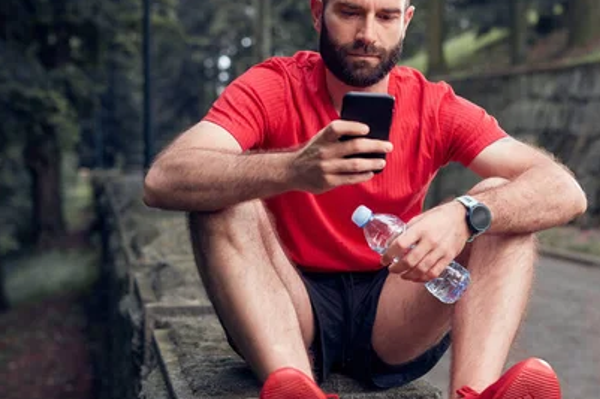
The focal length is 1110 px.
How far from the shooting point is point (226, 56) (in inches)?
1943

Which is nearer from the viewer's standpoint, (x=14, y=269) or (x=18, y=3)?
(x=18, y=3)

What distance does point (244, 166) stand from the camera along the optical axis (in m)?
2.86

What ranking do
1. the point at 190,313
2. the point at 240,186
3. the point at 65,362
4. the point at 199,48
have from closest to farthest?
1. the point at 240,186
2. the point at 190,313
3. the point at 65,362
4. the point at 199,48

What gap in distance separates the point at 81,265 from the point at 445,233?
696 inches

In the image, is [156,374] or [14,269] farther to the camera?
[14,269]

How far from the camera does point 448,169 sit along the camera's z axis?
25.2m

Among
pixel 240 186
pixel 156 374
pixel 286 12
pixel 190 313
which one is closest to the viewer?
pixel 240 186

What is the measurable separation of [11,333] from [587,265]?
8540 mm

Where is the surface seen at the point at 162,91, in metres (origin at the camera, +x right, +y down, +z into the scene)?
(-7.07, -5.54, 57.42)

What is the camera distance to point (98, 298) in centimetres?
1331

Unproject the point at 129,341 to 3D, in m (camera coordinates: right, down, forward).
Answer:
(-0.86, 0.71, 5.59)

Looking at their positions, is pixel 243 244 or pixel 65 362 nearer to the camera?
pixel 243 244

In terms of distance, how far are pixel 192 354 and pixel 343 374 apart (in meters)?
0.61

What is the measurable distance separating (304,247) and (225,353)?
2.27ft

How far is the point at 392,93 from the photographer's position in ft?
10.6

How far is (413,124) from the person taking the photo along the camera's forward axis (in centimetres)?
324

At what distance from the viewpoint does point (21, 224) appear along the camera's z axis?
2825 cm

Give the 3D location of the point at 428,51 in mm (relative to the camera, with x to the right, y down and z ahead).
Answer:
(3221, -3708, 27673)

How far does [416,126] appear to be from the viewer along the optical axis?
324 centimetres

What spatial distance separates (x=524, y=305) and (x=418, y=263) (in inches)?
17.3

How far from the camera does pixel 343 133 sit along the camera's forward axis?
2661mm

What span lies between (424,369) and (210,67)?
165ft
